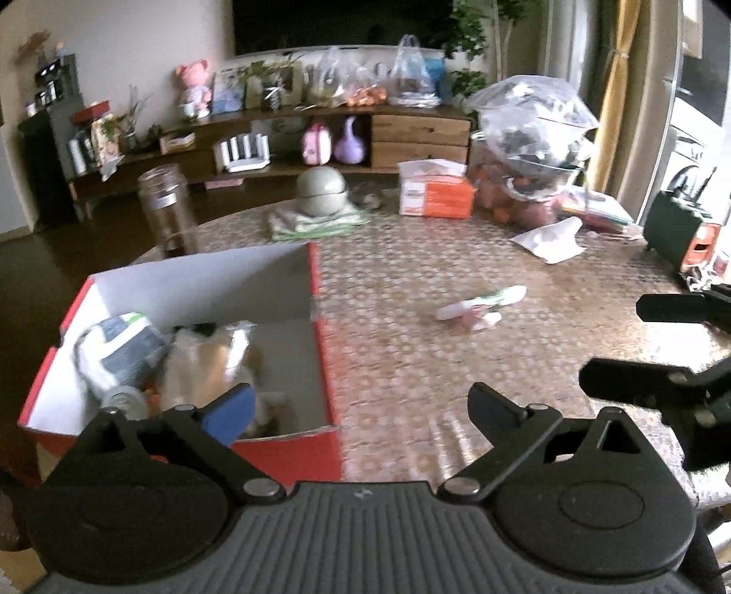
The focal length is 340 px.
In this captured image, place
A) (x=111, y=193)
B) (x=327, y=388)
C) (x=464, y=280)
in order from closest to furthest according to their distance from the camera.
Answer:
(x=327, y=388), (x=464, y=280), (x=111, y=193)

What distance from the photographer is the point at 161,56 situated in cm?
140.8

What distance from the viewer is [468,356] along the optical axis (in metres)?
0.370

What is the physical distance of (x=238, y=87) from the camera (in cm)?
160.2

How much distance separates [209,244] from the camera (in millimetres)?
547

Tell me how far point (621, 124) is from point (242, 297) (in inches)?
74.79

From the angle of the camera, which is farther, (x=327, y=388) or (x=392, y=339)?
(x=392, y=339)

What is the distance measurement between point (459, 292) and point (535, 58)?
1795mm

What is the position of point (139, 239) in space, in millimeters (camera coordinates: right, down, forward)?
(-1207, -353, 1548)

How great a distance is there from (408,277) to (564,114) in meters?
0.396

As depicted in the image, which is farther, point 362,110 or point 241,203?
point 241,203

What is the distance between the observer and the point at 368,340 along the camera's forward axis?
389mm

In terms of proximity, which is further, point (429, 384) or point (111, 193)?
point (111, 193)

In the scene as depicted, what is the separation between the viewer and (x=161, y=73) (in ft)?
4.861

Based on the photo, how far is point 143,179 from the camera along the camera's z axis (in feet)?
1.149

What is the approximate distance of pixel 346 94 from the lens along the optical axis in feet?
4.923

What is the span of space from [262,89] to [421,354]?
1.816 metres

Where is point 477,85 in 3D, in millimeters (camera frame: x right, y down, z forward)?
(617, -1172, 1490)

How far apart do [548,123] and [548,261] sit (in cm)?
22.8

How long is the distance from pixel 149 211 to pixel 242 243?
194 mm

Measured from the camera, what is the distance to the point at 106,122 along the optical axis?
1.493 metres

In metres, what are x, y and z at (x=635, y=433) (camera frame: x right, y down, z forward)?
(0.071, 0.034, 0.063)

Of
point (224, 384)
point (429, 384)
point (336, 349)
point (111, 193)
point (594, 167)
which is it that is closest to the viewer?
point (224, 384)
